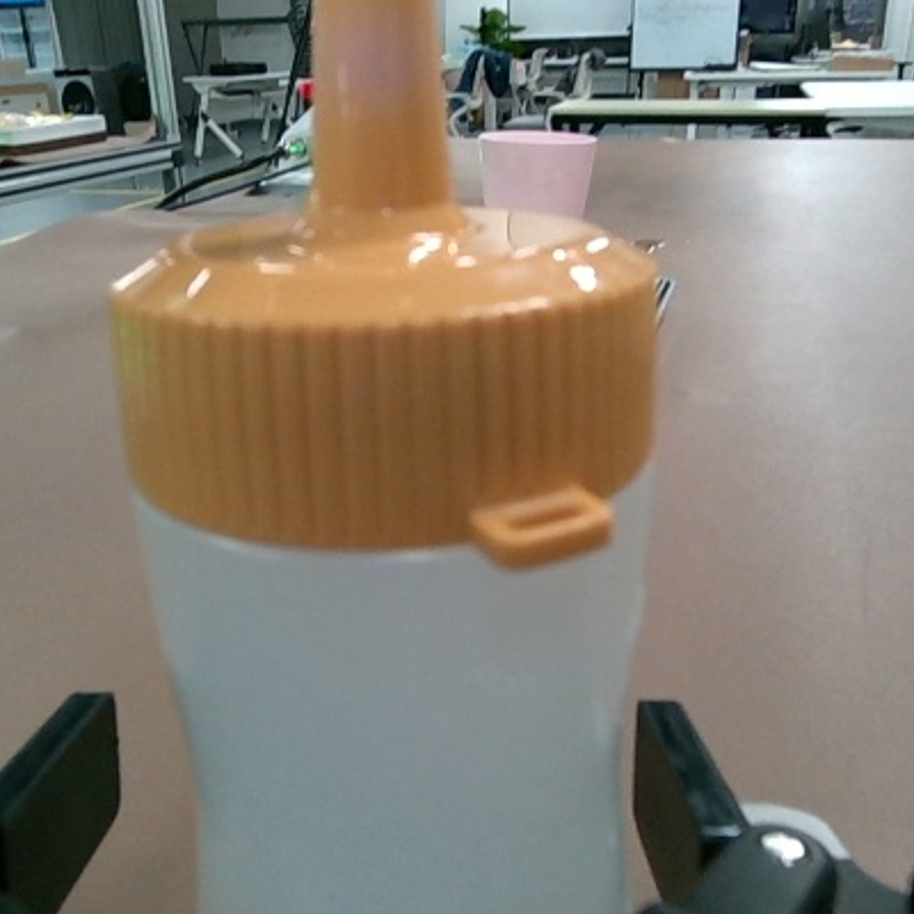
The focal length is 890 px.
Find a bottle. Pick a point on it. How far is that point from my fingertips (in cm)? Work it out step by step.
Where the fingertips would meet: pixel (383, 716), depth: about 16.4 cm
Bottle: pixel (391, 686), depth: about 10.0 cm
Forward = object depth - fingertip depth = 10.0 - 16.4 = -6.4 cm
Right of the fingertips: about 0.5 cm
Down from the fingertips: about -2.7 cm
Distance = sqrt(forward^2 + right^2 + down^2) = sqrt((-6.4)^2 + 0.5^2 + (-2.7)^2) = 7.0 cm
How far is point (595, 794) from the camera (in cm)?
12.4
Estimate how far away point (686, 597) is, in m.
0.30
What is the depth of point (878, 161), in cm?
134.1
